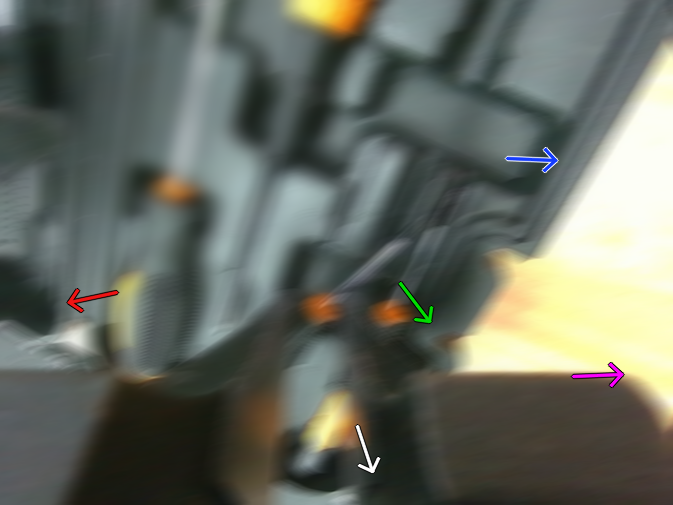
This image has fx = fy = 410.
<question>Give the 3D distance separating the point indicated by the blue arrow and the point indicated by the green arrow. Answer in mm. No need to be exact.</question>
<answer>About 61 mm.</answer>
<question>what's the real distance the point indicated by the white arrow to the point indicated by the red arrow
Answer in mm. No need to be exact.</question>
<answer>About 178 mm.</answer>
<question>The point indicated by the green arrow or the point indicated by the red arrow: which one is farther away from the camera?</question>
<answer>The point indicated by the red arrow.</answer>
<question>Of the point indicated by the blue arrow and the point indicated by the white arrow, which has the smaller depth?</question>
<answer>The point indicated by the white arrow.</answer>
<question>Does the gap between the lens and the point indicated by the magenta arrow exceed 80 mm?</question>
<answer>Yes.</answer>
